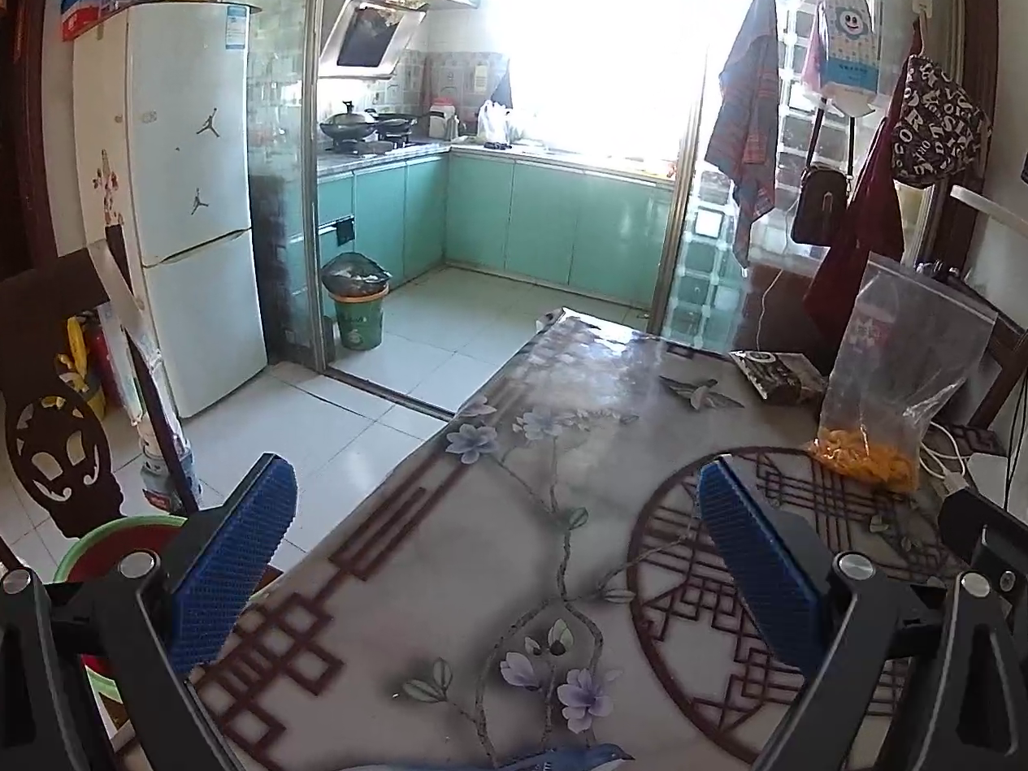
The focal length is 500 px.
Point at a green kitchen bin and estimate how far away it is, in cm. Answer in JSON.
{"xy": [359, 315], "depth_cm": 208.2}
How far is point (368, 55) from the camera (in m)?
2.49
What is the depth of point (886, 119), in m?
0.79
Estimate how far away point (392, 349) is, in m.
2.17
